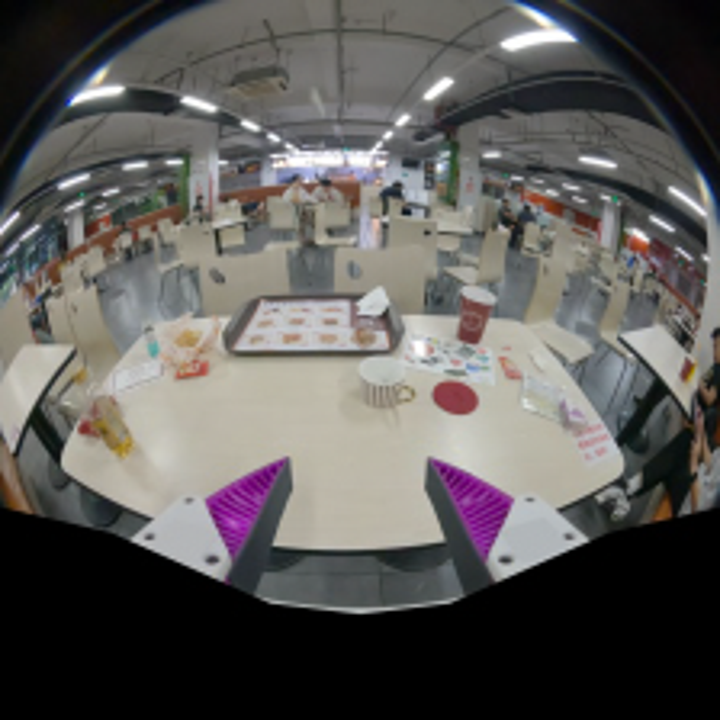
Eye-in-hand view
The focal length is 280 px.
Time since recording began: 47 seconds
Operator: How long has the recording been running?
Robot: It has been running for 47 seconds.
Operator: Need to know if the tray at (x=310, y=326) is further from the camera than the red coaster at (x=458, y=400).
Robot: yes
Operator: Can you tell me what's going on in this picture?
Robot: A gripper with two purple-lined fingers reaches over a pale table scattered with cups, a tray, papers and wrappers, with rows of tables, chairs and a few seated people behind it.
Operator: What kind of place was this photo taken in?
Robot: A large indoor cafeteria or food court
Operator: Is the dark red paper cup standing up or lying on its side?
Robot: It is standing upright.
